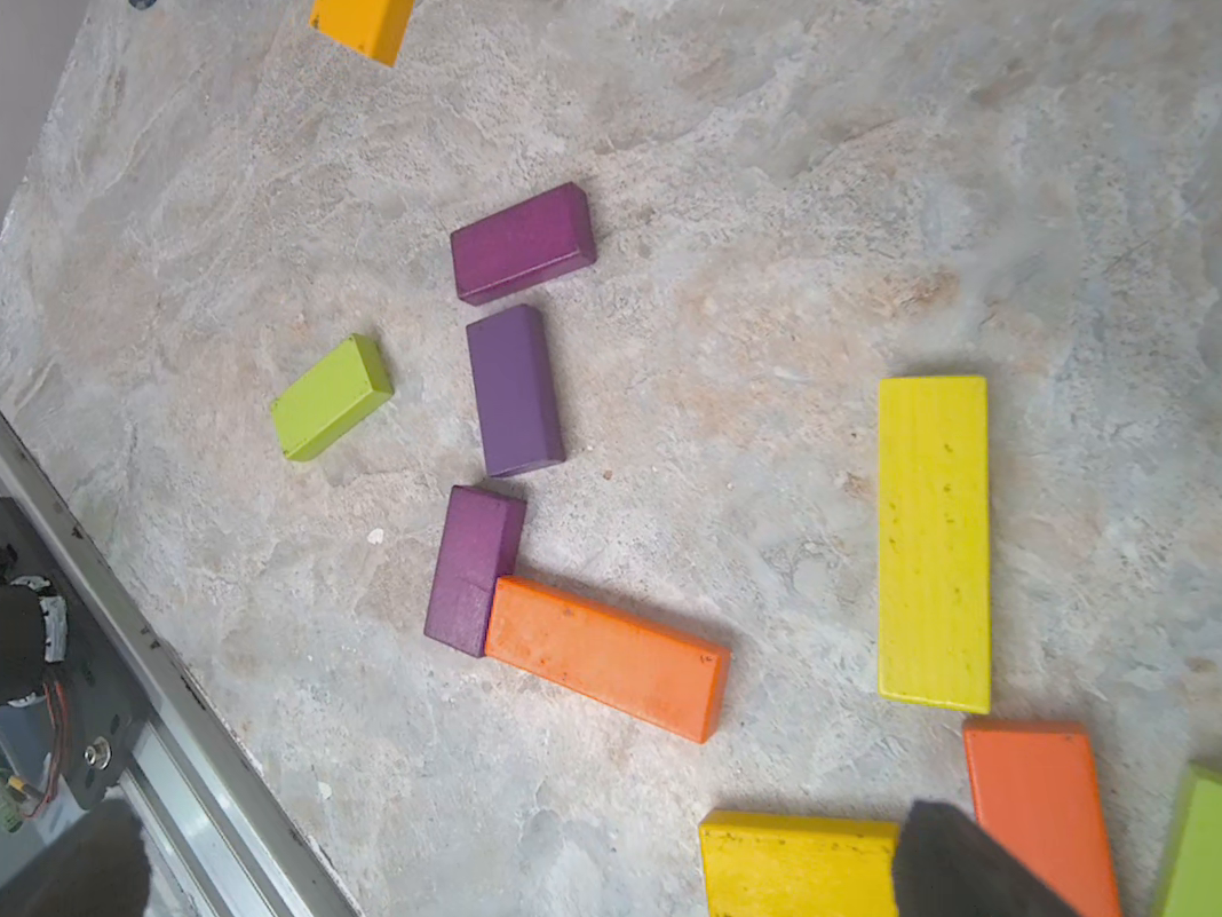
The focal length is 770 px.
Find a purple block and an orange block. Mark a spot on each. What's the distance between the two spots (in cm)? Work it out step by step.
Purple block: at (518, 246), depth ≈ 31.9 cm
Orange block: at (625, 661), depth ≈ 27.4 cm
Difference across the image ≈ 15.0 cm
Depth difference = 31.9 - 27.4 = 4.5 cm
Distance = sqrt(difference across the image^2 + depth difference^2) = sqrt(15.0^2 + 4.5^2) = 15.7 cm
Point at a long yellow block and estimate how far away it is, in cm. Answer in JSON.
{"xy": [793, 871], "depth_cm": 23.9}
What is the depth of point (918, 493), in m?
0.233
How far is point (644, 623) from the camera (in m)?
0.274
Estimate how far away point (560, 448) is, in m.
0.308
